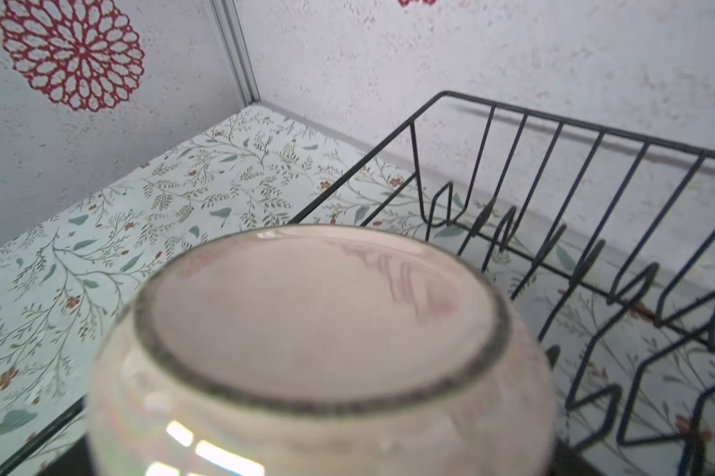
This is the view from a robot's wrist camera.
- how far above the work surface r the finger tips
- 15.5 centimeters
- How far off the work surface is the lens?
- 25.6 centimeters
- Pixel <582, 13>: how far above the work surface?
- 16.7 centimeters
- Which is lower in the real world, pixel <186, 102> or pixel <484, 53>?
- pixel <186, 102>
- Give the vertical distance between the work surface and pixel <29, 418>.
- 0.0 centimeters
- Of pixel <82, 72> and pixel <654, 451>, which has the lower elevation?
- pixel <654, 451>
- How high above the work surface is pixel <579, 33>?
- 15.5 centimeters
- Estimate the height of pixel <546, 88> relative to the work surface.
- 11.0 centimeters
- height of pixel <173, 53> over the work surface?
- 11.2 centimeters
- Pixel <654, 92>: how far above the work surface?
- 12.2 centimeters
